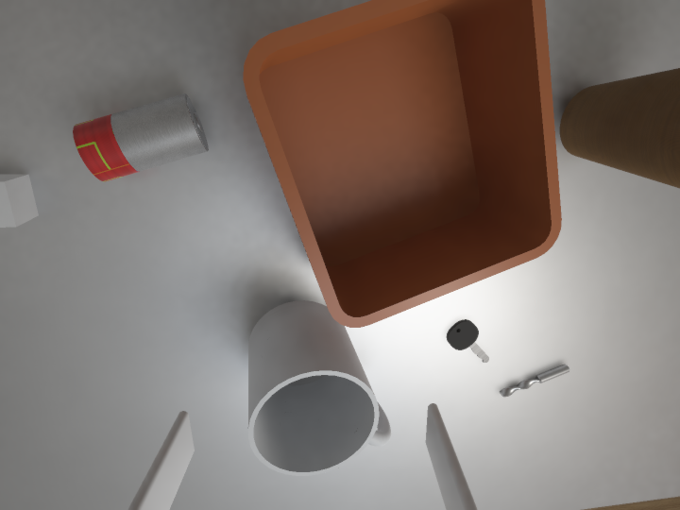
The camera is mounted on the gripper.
Checking: how far is the battery at pixel x=140, y=138 from my camera right now? (in mm) Just the number.
208
Is the bin at pixel x=411, y=145 out past 400 mm from the camera? (Y/N)
N
How far from the surface at x=462, y=369 is the bin at pixel x=411, y=145? (in mm) Just the number.
211
